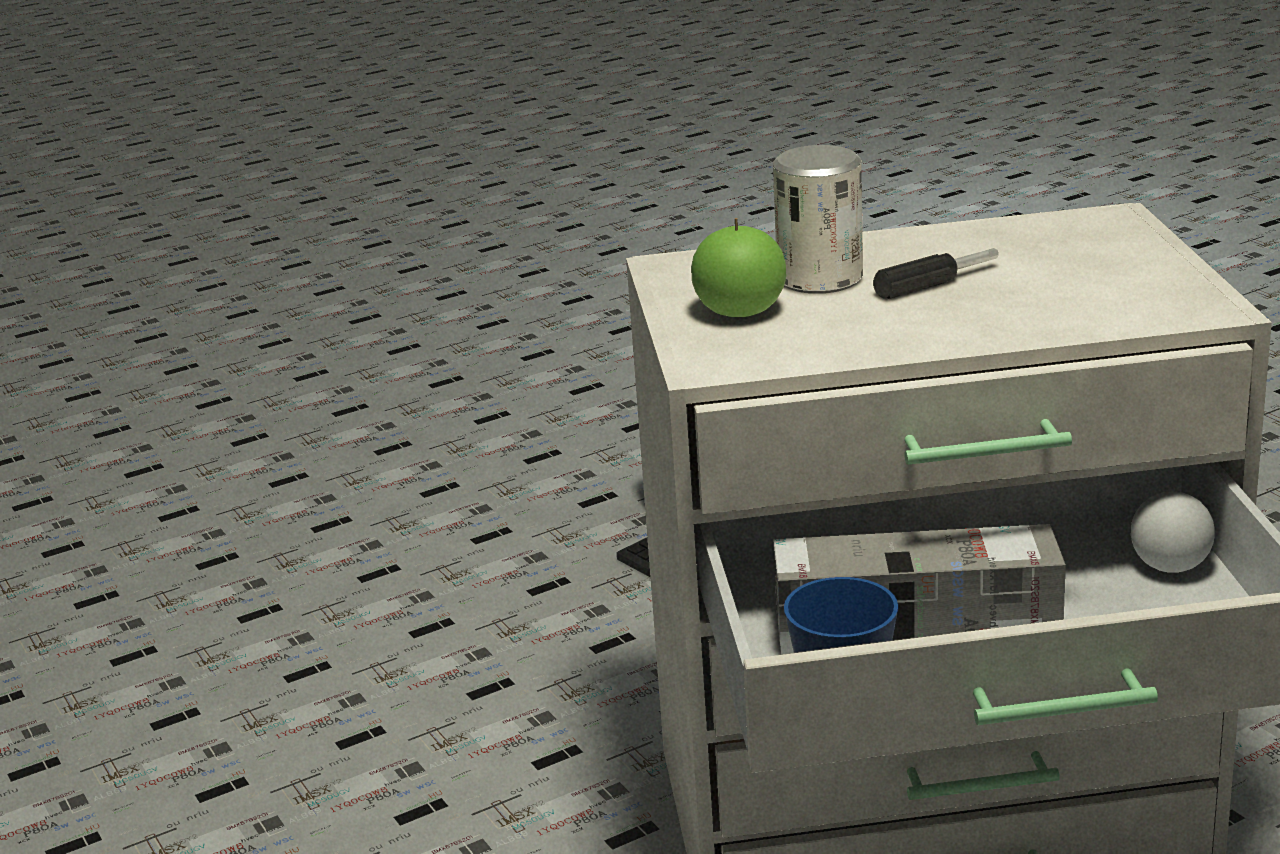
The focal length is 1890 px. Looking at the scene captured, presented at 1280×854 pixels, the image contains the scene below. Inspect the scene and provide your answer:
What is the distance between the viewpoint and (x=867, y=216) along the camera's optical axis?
3328mm

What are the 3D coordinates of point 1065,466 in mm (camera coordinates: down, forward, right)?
(32, 1509, 340)

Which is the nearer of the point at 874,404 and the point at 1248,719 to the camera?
the point at 874,404

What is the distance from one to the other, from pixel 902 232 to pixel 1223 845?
62.8 cm

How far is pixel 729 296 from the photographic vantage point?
1.534m

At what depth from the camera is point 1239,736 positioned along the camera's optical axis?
190.6 cm

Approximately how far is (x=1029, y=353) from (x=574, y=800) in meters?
0.700

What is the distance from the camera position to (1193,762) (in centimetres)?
165.4

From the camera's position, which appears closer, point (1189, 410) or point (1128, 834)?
point (1189, 410)

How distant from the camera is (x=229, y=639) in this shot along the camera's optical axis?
2.204 metres

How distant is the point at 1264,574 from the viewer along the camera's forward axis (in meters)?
1.486

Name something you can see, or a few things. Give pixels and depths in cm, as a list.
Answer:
- ball (1172, 531): 152.3 cm
- screwdriver (925, 272): 158.5 cm

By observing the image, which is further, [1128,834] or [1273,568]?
[1128,834]

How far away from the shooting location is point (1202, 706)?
1381 mm

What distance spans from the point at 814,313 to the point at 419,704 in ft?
2.421

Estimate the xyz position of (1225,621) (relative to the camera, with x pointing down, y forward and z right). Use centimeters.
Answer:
(13.9, 135.1, 41.9)

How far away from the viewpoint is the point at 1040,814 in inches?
65.30

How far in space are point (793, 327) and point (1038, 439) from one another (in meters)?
0.221
